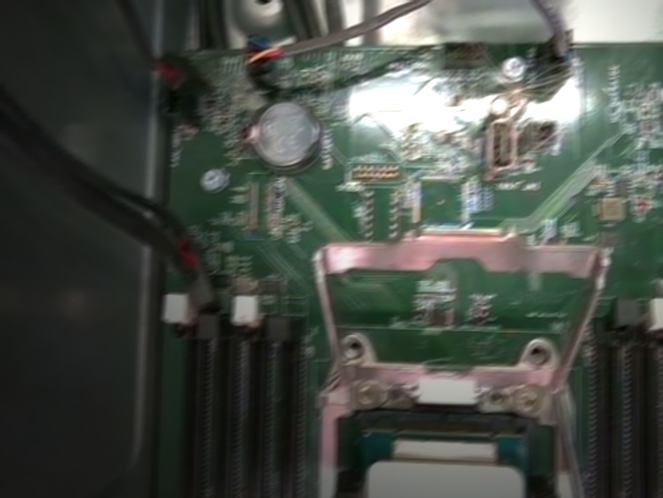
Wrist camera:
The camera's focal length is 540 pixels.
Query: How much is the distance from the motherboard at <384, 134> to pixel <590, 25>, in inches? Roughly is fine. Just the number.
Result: 3
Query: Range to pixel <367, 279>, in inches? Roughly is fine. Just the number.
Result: 6
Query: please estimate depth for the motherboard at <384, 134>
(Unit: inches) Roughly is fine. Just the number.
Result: 6
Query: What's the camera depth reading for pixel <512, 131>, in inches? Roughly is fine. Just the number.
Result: 6
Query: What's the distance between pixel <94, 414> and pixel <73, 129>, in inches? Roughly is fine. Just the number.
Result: 3
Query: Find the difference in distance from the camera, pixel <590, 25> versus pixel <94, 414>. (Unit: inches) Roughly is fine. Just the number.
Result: 1
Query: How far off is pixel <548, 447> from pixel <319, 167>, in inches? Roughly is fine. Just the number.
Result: 4
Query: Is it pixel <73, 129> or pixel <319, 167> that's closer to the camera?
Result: pixel <73, 129>
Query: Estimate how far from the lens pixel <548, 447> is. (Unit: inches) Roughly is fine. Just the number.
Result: 6
